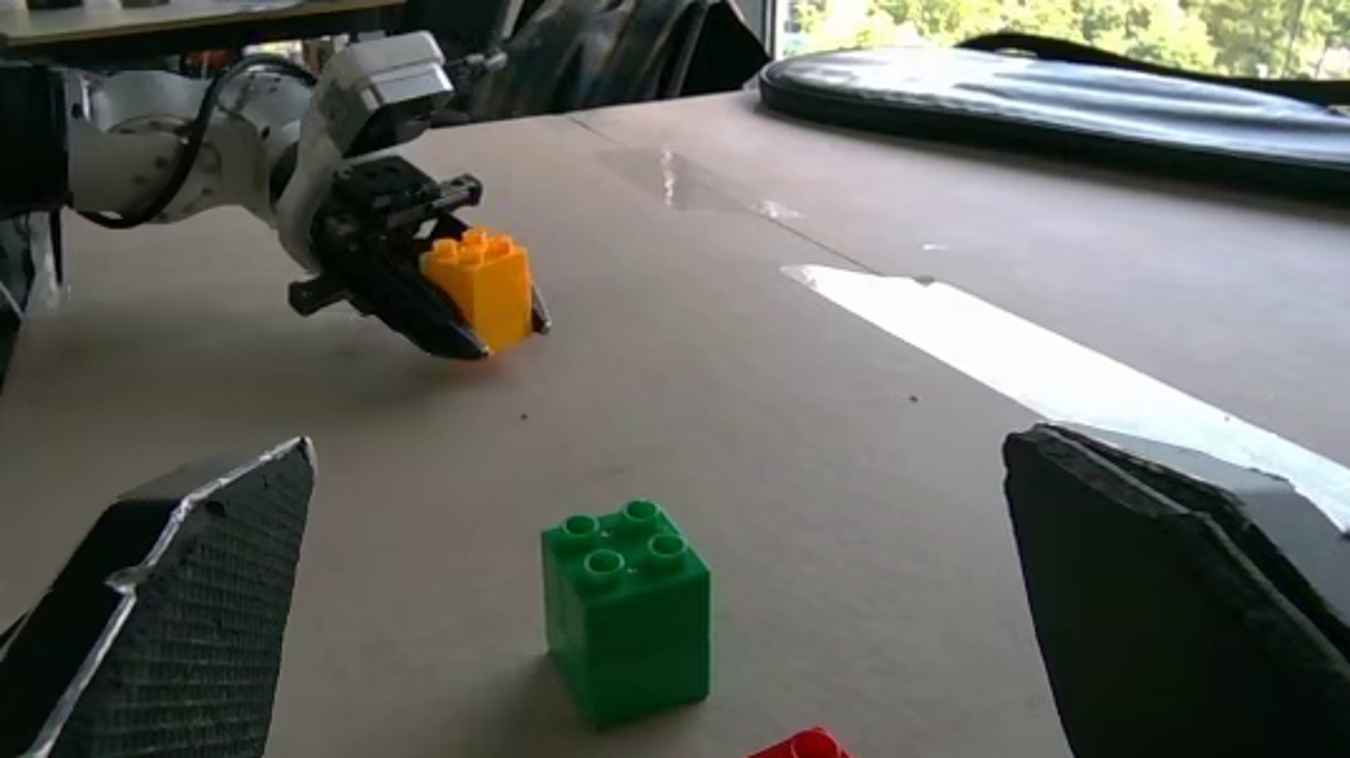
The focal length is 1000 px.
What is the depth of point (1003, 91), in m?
0.72
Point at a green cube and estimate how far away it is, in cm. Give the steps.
Pixel: (623, 577)
Endpoints: (605, 517), (654, 712)
Size in the image = √((654 − 605)² + (712 − 517)²) = 201 px
Actual size ≈ 4.8 cm
Distance = focal length × actual size / size in the image = 1000 × 4.8 / 201 = 23.9 cm
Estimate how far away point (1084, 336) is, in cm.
41.1
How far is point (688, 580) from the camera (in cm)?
22.8
